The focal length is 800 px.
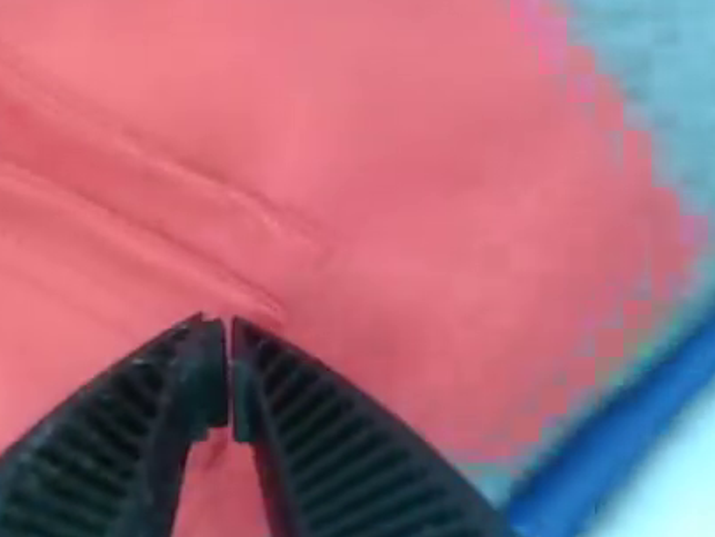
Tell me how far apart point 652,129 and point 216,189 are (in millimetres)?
76

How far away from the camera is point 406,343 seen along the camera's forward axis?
0.154 metres

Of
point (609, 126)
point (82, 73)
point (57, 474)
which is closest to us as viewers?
point (57, 474)

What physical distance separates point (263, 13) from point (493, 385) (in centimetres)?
8.4

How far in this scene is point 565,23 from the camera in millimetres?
134

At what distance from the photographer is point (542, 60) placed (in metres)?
0.136

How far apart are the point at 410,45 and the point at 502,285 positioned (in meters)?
0.049

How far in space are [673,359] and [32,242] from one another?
12.1cm

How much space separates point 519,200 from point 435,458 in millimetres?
61

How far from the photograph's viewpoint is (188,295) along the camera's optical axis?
0.137 meters

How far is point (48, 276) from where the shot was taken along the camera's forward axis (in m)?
0.132

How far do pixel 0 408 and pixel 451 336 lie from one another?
0.083m

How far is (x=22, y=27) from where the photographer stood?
0.117m

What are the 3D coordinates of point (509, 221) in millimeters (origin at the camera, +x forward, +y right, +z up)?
(148, 27, 9)

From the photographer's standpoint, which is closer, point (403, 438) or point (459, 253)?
point (403, 438)

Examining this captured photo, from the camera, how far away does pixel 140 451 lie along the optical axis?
99 mm

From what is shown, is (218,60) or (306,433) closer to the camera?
(306,433)

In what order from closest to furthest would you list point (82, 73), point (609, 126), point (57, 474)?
point (57, 474) → point (82, 73) → point (609, 126)

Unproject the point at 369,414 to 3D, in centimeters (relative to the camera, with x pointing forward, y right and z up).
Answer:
(10.9, 0.2, -1.9)

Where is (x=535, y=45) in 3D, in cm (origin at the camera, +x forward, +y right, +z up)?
(13.5, 2.9, 3.7)

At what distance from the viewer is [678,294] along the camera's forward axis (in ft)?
0.525

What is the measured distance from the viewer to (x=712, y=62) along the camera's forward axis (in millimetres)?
141

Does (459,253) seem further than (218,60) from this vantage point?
Yes
